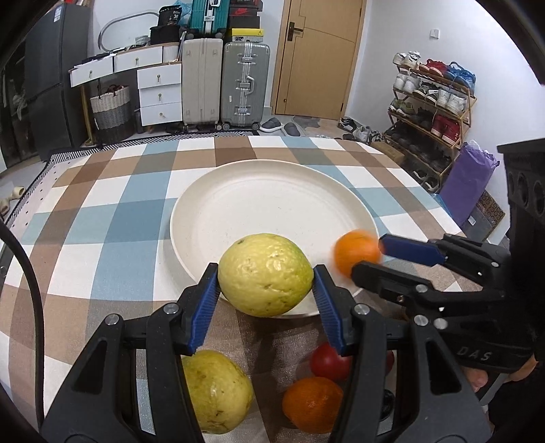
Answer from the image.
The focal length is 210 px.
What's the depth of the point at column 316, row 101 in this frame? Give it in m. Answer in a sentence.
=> The camera is separated from the point at column 316, row 101 by 2.068 metres.
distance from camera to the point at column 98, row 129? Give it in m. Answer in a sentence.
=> From the lens, the point at column 98, row 129 is about 1.222 metres away.
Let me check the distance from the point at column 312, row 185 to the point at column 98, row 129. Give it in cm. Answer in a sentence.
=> The Euclidean distance from the point at column 312, row 185 to the point at column 98, row 129 measures 187.8 centimetres.
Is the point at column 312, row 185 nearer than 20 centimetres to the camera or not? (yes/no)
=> no
